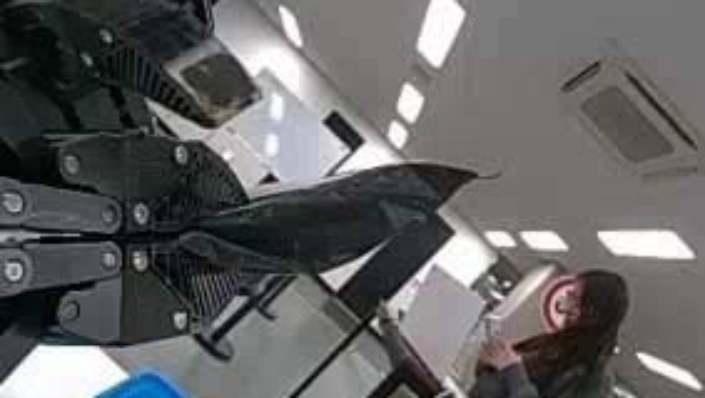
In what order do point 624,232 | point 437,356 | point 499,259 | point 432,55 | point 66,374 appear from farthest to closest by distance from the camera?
1. point 499,259
2. point 432,55
3. point 624,232
4. point 437,356
5. point 66,374

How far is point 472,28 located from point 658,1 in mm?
1696

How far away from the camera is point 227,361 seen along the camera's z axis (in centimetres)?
326.8

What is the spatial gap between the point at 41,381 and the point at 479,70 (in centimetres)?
414.9

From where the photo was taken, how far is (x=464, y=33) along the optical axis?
4077 mm

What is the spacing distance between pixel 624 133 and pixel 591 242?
1.945 m

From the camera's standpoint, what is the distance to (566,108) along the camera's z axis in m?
3.667

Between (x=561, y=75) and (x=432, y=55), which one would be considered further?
(x=432, y=55)

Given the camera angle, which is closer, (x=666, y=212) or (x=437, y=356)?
(x=437, y=356)

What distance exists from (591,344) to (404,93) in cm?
508.9

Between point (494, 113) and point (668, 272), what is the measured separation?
1.977m

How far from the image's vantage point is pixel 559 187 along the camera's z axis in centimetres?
466.9

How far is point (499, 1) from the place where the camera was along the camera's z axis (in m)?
3.422

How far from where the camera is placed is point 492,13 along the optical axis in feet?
11.815

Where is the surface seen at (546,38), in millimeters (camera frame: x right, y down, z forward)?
(1203, -993, 3283)

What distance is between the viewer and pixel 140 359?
258.1cm

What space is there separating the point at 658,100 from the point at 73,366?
3.027 meters

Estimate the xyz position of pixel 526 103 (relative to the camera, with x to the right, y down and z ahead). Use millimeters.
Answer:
(1340, -735, 4070)

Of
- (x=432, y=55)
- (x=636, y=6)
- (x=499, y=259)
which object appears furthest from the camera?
(x=499, y=259)

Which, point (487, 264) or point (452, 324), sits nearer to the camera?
point (452, 324)

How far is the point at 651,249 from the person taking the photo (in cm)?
404.9

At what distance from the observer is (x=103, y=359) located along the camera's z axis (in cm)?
68.2

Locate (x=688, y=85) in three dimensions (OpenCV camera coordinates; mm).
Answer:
(1680, -572, 2554)
